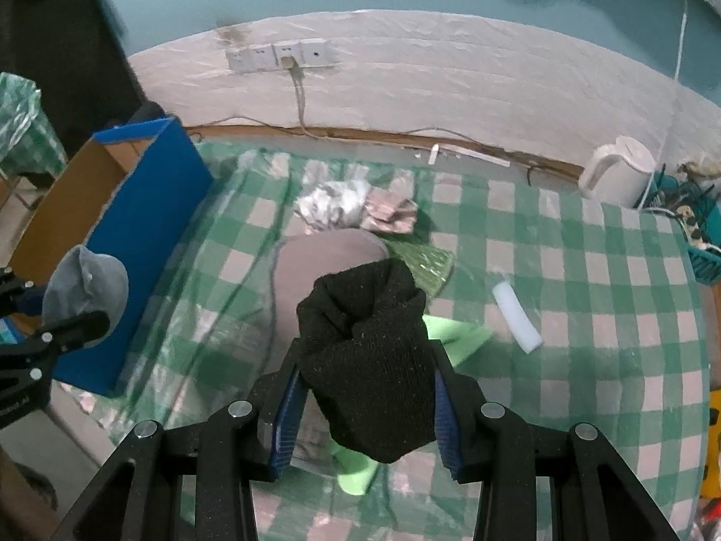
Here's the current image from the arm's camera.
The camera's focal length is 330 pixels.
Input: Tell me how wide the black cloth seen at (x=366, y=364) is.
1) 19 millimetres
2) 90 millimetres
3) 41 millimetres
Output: 3
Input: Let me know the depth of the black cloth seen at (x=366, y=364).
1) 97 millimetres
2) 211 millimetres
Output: 1
